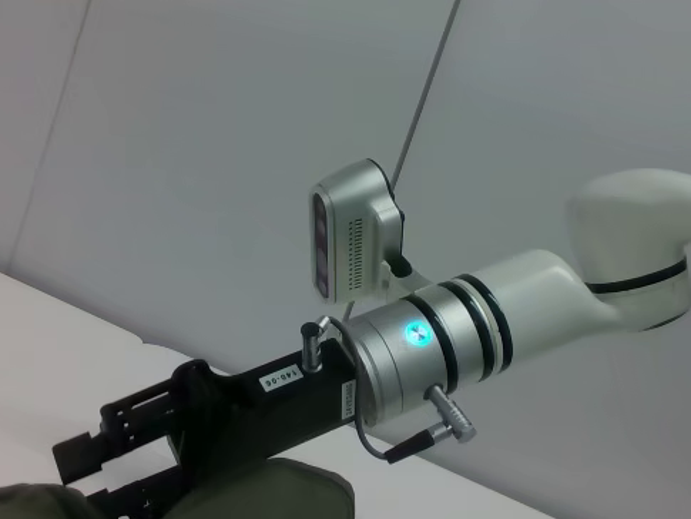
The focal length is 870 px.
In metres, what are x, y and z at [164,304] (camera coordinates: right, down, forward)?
(-0.192, 0.048, 0.912)

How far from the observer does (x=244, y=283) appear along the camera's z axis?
88.8cm

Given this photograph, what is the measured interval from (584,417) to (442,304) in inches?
14.97

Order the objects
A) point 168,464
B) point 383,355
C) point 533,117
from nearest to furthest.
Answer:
1. point 383,355
2. point 168,464
3. point 533,117

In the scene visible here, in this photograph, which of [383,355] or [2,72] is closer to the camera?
[383,355]

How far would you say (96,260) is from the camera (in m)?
0.932

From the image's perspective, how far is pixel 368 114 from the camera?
2.787 ft

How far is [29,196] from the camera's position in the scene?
951 millimetres

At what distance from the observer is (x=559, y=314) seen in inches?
19.38

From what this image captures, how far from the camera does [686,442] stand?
2.567 ft

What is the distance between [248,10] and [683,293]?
53.9 cm

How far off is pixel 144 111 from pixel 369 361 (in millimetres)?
552

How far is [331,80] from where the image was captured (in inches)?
33.77

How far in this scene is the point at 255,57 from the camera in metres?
0.878

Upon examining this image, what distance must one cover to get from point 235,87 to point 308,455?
0.384 metres

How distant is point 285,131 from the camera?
872 millimetres

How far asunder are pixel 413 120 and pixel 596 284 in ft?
1.187

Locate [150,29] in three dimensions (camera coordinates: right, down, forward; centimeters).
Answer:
(-20.6, -24.4, 90.7)

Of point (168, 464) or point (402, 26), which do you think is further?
point (402, 26)

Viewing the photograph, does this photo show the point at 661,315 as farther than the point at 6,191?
No

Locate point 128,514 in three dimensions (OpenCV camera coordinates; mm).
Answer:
(-107, 126, 428)

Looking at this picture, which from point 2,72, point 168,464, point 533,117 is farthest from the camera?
point 2,72

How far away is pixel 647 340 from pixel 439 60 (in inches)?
12.49
